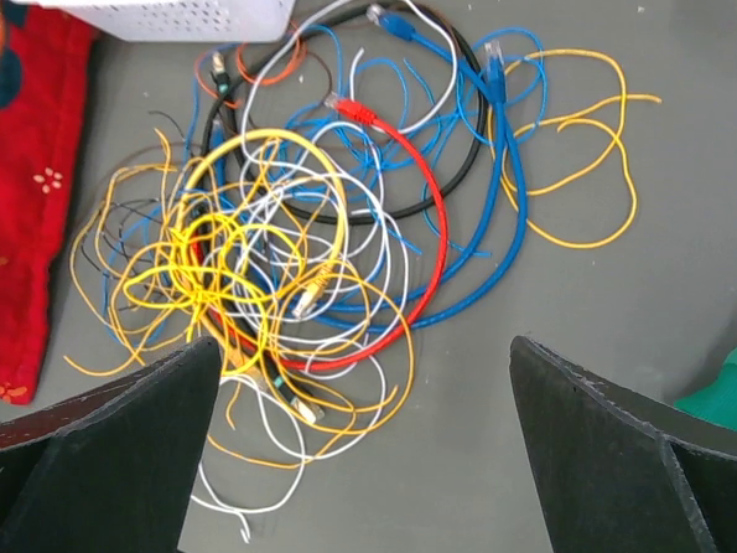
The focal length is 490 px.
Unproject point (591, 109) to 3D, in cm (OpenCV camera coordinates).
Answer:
(16.4, -12.3, 35.4)

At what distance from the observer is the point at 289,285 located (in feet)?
1.231

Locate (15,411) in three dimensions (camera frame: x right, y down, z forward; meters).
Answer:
(-0.321, 0.122, 0.440)

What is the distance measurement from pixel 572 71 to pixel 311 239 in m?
0.239

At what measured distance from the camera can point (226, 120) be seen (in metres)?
0.444

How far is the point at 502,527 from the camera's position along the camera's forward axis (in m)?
0.308

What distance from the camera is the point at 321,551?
33.6 centimetres

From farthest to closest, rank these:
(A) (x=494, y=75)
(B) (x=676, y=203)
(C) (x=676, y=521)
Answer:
1. (A) (x=494, y=75)
2. (B) (x=676, y=203)
3. (C) (x=676, y=521)

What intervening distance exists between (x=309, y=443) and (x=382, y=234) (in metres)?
0.165

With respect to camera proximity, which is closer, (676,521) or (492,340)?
(676,521)

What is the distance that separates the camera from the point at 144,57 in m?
0.497

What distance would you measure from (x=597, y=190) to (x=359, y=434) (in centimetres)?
24.3

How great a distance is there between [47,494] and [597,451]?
93mm

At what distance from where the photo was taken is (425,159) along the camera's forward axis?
38.3 centimetres

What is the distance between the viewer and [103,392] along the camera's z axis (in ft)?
0.321

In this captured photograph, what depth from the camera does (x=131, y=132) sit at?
1.567 feet

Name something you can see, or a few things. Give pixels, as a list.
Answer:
- cables (316, 241)

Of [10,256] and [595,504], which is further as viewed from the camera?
[10,256]
